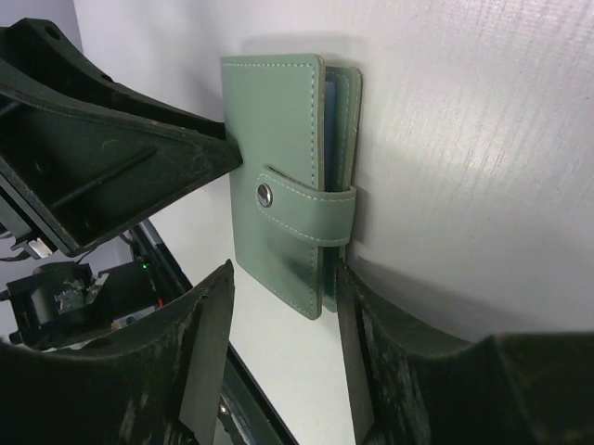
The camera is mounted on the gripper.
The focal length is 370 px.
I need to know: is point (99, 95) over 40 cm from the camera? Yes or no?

No.

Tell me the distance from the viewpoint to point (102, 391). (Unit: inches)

2.0

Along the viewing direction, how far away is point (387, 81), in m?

0.115

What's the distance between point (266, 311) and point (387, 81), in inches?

6.5

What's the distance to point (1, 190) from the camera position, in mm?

151

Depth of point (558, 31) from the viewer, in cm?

7.7

